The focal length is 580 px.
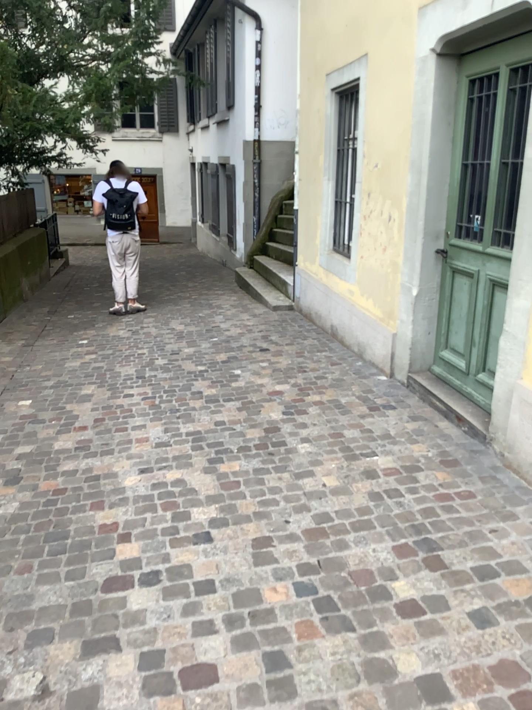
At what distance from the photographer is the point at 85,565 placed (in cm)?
228

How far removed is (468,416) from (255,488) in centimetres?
139

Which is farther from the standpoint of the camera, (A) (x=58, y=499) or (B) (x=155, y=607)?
(A) (x=58, y=499)

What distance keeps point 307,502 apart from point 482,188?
2010 millimetres

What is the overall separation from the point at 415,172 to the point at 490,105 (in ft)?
2.19

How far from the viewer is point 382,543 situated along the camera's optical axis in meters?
2.31

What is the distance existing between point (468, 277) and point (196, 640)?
261cm

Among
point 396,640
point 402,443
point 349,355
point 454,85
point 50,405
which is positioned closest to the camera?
point 396,640

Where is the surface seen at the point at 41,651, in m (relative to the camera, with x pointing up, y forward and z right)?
(-0.96, 1.85, -0.71)

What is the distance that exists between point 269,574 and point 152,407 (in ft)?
6.28

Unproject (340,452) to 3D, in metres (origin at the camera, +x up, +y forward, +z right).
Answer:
(-0.56, 3.13, 0.41)

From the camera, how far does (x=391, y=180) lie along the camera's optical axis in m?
4.11

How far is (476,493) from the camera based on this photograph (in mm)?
2633

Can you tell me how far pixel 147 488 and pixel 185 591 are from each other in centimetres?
82

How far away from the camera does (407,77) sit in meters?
3.70

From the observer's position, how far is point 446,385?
12.6ft

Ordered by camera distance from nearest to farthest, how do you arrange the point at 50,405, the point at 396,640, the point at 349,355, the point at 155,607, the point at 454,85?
the point at 396,640
the point at 155,607
the point at 454,85
the point at 50,405
the point at 349,355

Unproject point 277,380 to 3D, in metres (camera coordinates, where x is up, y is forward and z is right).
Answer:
(-0.24, 4.28, 0.09)

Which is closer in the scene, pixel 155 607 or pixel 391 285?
pixel 155 607

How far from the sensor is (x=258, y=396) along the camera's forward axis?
3.97 m

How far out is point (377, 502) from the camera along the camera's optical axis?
2617mm

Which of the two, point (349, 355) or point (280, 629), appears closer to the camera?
point (280, 629)

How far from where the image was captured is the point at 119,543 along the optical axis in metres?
2.41
